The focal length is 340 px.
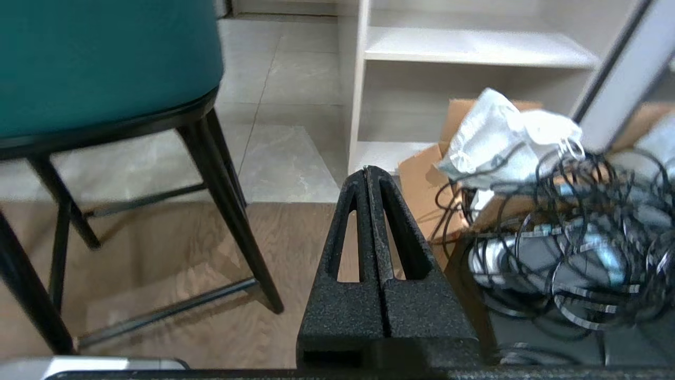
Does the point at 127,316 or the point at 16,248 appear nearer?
the point at 16,248

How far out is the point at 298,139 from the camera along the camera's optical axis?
1.303 metres

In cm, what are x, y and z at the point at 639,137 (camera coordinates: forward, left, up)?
(94.4, -84.7, 15.4)

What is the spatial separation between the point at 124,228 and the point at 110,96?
0.737 metres

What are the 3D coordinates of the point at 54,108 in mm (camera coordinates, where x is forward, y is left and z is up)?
(332, 281, 82)

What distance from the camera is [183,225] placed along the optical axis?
3.170 ft

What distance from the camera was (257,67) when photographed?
5.615ft

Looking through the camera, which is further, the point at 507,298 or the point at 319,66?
the point at 319,66

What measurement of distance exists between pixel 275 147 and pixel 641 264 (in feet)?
3.470

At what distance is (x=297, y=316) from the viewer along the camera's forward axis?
2.604ft

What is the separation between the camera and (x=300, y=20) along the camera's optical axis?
219.4 centimetres

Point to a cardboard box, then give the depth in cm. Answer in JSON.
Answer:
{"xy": [427, 180], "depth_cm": 88.1}

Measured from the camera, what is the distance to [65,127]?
0.351 m

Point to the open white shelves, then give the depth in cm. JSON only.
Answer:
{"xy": [474, 50], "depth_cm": 82.2}

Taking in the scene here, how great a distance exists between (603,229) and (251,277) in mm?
655

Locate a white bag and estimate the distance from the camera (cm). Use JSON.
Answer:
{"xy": [501, 138], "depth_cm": 74.3}

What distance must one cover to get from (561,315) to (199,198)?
3.146ft

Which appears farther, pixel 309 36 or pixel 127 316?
pixel 309 36

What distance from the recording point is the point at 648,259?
53.4cm

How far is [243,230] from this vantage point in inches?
24.31
